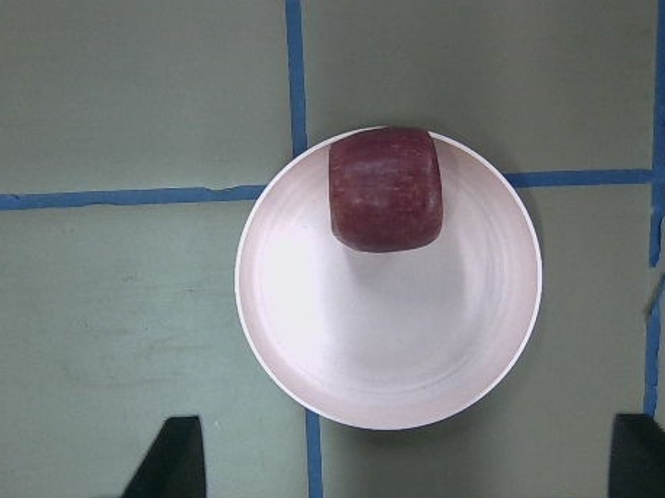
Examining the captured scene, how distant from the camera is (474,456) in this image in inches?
18.74

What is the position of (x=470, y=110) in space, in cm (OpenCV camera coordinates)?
(9.0, -9.1, 44.4)

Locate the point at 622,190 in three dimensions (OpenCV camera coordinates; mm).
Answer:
(194, -39, 449)

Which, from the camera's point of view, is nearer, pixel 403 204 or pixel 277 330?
pixel 403 204

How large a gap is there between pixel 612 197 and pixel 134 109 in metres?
0.321

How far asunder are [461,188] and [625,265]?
0.418ft

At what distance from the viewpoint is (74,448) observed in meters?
0.478

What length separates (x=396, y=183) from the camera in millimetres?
369

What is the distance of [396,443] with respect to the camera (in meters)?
0.475

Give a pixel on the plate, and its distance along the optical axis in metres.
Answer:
(389,352), 0.461 metres

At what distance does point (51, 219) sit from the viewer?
1.497 feet

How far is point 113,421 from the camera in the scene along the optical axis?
475 millimetres

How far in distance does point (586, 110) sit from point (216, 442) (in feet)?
1.109

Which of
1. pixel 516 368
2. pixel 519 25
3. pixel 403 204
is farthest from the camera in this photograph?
pixel 516 368

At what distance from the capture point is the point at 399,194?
0.369 metres

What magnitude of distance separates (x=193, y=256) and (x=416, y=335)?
0.524 feet

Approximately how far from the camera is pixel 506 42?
1.436 ft
